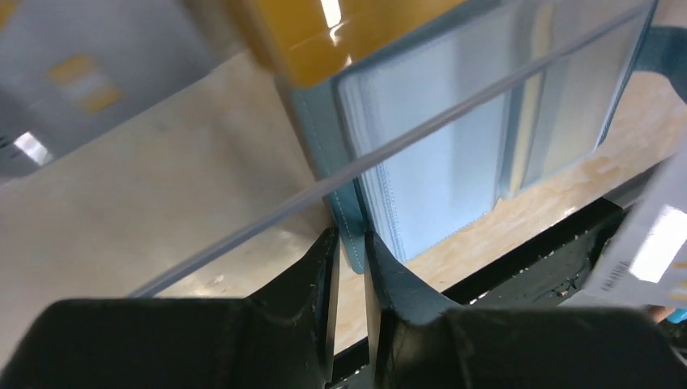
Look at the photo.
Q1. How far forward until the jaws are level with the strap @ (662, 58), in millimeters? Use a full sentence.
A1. The remaining forward travel before the fingers are even with the strap @ (662, 58) is 70 mm.

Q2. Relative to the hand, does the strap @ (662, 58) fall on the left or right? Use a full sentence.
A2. Compared with the jaws, the strap @ (662, 58) is off to the right.

